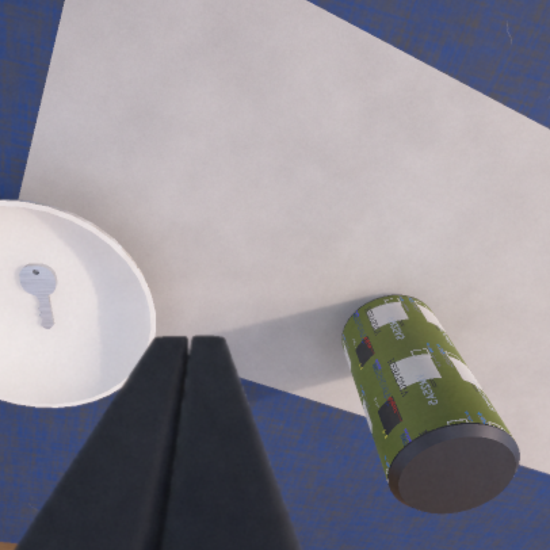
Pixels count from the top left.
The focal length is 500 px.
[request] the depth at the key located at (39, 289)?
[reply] Around 12.1 in
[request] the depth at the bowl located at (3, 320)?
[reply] Around 12.6 in
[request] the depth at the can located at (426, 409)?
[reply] Around 9.9 in
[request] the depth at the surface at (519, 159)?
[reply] Around 11.9 in
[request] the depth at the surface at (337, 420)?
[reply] Around 15.7 in
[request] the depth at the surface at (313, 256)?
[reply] Around 12.7 in
